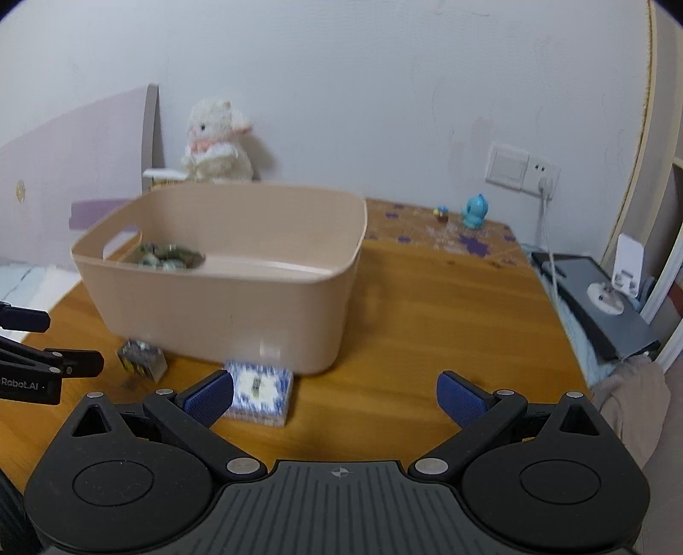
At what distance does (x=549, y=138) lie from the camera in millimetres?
509

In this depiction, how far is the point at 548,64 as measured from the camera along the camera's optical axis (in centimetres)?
41.2

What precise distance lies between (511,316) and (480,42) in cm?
53.4

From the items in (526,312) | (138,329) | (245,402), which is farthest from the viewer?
(526,312)

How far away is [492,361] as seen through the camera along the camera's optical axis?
12.47 inches

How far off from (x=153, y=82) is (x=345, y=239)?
0.68m

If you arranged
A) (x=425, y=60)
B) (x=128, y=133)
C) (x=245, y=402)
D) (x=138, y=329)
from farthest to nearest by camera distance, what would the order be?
(x=128, y=133)
(x=425, y=60)
(x=138, y=329)
(x=245, y=402)

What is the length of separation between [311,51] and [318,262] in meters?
0.46

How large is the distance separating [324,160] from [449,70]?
0.34 metres

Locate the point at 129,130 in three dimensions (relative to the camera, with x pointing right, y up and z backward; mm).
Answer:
(-508, 407, -573)

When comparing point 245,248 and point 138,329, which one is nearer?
point 138,329

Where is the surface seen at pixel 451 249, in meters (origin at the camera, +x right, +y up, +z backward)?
(0.192, 0.080, -0.513)

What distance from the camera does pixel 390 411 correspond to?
0.871ft

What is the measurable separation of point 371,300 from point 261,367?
6.77 inches

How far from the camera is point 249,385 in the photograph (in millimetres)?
253

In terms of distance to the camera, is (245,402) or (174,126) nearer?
(245,402)

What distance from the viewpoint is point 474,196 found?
1.886 feet

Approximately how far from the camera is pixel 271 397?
24.5 cm

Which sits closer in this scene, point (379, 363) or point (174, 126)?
point (379, 363)

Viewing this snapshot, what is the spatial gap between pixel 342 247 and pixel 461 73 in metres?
0.46

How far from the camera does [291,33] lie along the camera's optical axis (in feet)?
1.57

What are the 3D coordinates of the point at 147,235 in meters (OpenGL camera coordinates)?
(-0.262, 0.084, -0.377)

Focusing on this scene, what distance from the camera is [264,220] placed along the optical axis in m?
0.39
